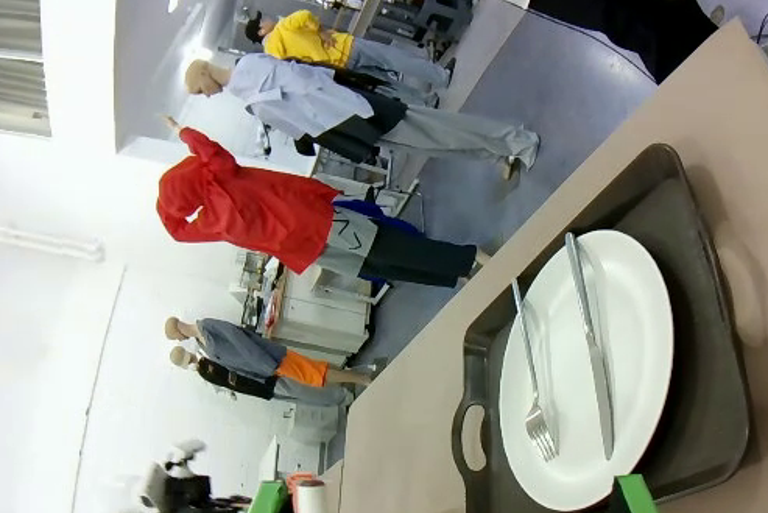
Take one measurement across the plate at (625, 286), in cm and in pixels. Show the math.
True span ≈ 25.3 cm
Edge pixels: (555, 508), (617, 232)
Span in the image = sqrt((617 - 555)^2 + (508 - 232)^2) = 283 px
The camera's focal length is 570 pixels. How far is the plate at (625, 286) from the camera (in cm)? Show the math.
Distance from the camera = focal length * true span / span in the image = 570 * 25.3 / 283 = 51.0 cm
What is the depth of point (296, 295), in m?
4.676
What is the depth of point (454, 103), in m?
3.880
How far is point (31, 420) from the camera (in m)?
3.885
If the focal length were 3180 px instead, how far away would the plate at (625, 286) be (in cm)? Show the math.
Distance from the camera = focal length * true span / span in the image = 3180 * 25.3 / 283 = 284.3 cm
